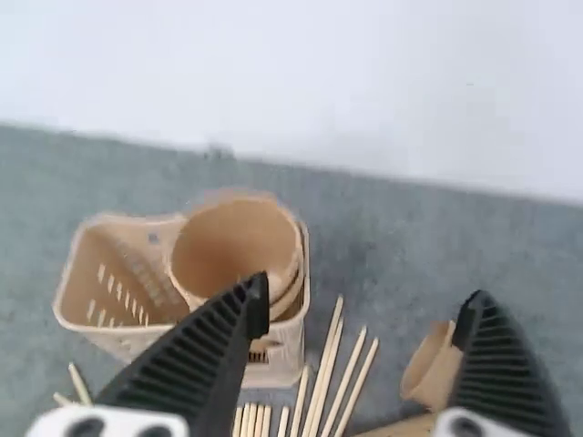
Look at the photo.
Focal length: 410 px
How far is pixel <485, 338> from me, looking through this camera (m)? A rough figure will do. Roughly 0.10 m from the viewpoint.
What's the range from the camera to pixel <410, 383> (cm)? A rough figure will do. 38 cm from the camera.
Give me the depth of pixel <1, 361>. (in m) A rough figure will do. 0.39 m from the camera.
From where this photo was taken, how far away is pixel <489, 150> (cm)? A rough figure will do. Looks like 50 cm.
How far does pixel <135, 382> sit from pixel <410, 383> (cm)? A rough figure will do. Roughly 35 cm.
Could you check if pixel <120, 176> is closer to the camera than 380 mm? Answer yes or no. no
